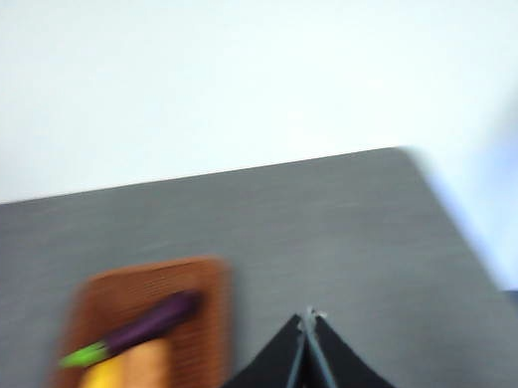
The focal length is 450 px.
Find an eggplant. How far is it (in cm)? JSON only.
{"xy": [149, 320], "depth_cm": 58.7}
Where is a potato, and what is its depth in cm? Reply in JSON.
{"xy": [149, 373], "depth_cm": 52.1}
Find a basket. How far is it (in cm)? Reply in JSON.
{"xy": [199, 318], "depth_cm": 64.6}
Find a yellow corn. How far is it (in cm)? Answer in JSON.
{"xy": [96, 386], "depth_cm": 52.7}
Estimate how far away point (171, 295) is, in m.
0.629
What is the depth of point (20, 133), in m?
0.763
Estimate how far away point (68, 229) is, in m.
0.796
